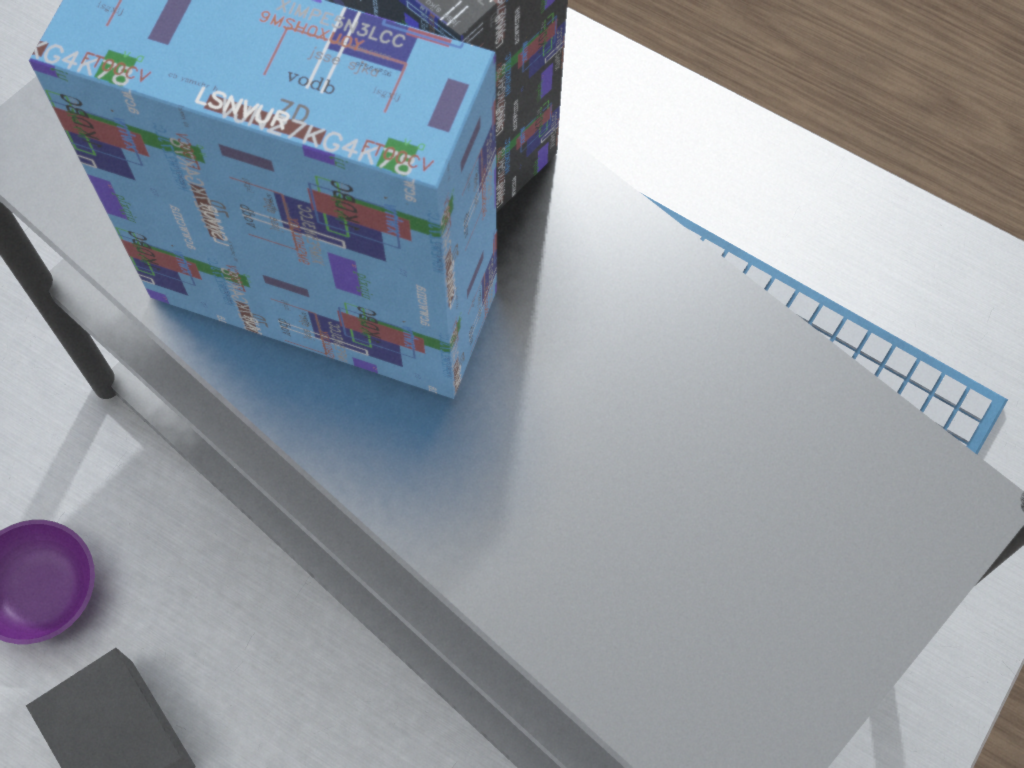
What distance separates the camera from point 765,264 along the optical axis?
1044 mm

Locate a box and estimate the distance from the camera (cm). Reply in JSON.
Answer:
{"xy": [107, 720], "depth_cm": 89.2}

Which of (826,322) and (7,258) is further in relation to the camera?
(826,322)

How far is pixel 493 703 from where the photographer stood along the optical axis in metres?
0.787

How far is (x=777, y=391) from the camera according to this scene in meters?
0.683

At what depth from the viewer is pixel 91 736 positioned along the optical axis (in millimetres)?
888

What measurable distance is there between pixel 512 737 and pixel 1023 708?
0.863 m

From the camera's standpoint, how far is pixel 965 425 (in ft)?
3.271

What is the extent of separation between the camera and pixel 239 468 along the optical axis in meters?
0.829

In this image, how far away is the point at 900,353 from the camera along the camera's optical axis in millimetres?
1016

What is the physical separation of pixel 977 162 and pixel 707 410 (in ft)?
4.187

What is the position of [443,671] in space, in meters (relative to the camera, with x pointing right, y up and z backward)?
(-0.043, -0.181, -0.933)

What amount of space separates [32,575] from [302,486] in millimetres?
254

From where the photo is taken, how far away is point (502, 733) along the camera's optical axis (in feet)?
3.015

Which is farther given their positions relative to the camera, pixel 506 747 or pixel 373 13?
pixel 506 747

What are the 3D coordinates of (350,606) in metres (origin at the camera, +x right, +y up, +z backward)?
(-0.104, -0.143, -0.948)

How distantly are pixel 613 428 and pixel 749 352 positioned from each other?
0.075 m
